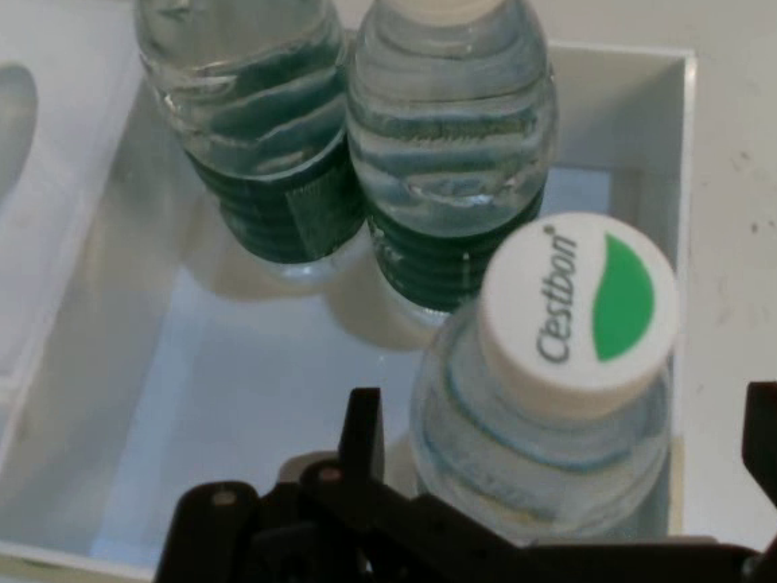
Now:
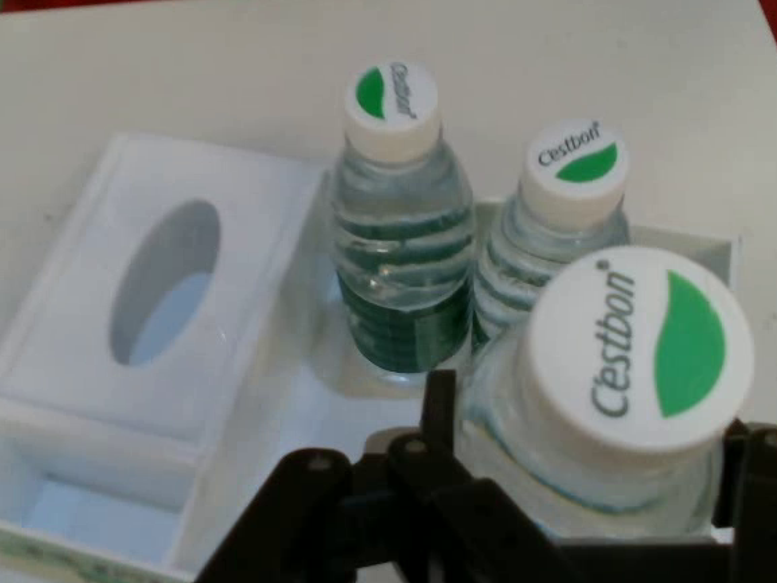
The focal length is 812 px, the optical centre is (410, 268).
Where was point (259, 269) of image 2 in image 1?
[84, 144]
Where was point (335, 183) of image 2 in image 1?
[134, 2]
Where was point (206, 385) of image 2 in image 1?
[21, 299]
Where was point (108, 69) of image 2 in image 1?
out of view
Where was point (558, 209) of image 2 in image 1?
out of view
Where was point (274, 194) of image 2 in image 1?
[100, 46]
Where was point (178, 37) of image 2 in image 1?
out of view
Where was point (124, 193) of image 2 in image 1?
out of view
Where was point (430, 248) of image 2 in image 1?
[282, 88]
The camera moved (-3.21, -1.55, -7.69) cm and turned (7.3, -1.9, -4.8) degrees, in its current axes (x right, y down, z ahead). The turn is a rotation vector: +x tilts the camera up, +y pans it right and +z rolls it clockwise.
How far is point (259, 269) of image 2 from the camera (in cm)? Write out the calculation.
In image 1: (84, 144)
Lens distortion: small
Without the rotation = (84, 144) rotated by (-7.3, 1.9, 4.8) degrees = (126, 224)
Disparity in x = 126 − 259 = -133 px
Pixels from centre = 126 − 410 = -284 px
Depth = (focal length × move right − pixels from centre × move ahead) ÷ disparity = (812 × (-3.21) − (-284) × (-7.69)) ÷ (-133) = (-2606.52 − 2183.96) ÷ (-133) = -4790.48 ÷ (-133) = 36.0 cm
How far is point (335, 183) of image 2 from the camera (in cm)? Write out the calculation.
In image 1: (134, 2)
Lens distortion: small
Without the rotation = (134, 2) rotated by (-7.3, 1.9, 4.8) degrees = (190, 95)
Disparity in x = 190 − 335 = -145 px
Pixels from centre = 190 − 410 = -220 px
Depth = (focal length × move right − pixels from centre × move ahead) ÷ disparity = (812 × (-3.21) − (-220) × (-7.69)) ÷ (-145) = (-2606.52 − 1691.8) ÷ (-145) = -4298.32 ÷ (-145) = 29.6 cm
